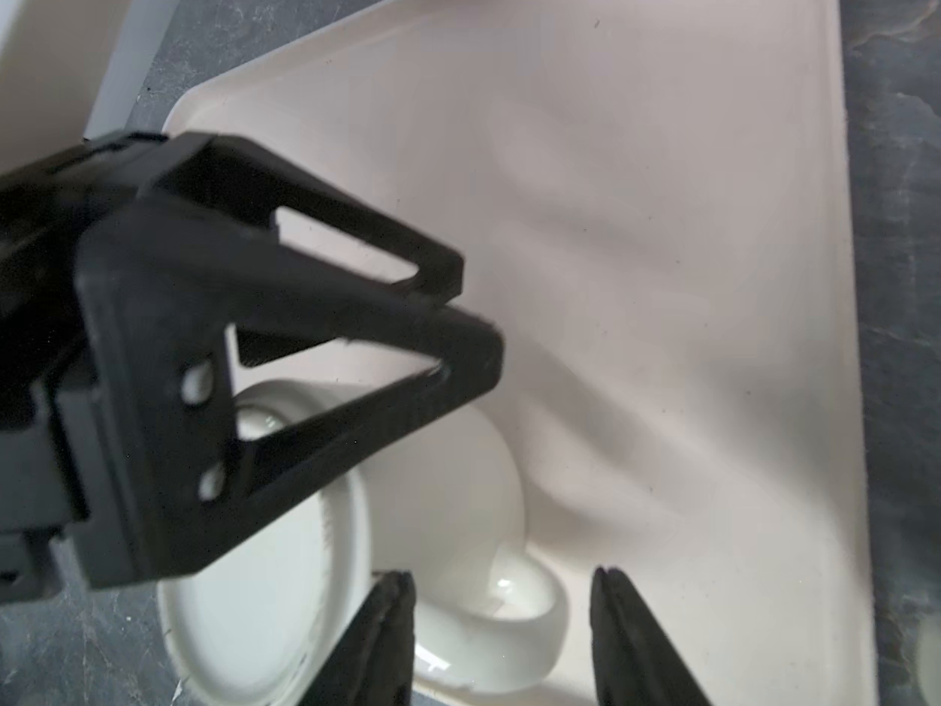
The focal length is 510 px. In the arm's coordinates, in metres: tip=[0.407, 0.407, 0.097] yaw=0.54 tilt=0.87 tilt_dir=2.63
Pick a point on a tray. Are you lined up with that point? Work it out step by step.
Tray: pixel (584, 105)
Going straight down, the gripper lands at: (620, 534)
Gap right in the image ≈ -0.003 m
Gap up in the image ≈ 0.144 m
Image right, in the arm's axes = (cos(yaw), sin(yaw)) = (cos(0.54), sin(0.54)) = (0.858, 0.514)
Image up, in the arm's axes = (-sin(yaw), cos(yaw)) = (-0.514, 0.858)
Move = gap right * image right + gap up * image up = -0.003 * (0.858, 0.514) + 0.144 * (-0.514, 0.858) = (-0.077, 0.122) m
Target = tip + move = (0.407, 0.407) + (-0.077, 0.122) = (0.330, 0.529) m
Distance to move = sqrt((-0.077)^2 + 0.122^2) = 0.144 m
Lined up (within 0.02 m)? 0.144 >= 0.02, so no
